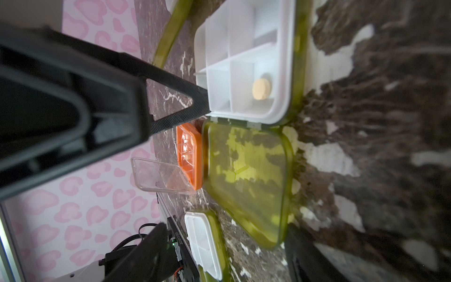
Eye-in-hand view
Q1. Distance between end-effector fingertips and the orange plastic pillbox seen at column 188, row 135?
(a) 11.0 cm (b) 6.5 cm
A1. (a) 11.0 cm

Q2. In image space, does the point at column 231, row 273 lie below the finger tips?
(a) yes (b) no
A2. (a) yes

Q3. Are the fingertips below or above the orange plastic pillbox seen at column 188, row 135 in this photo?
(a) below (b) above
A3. (a) below

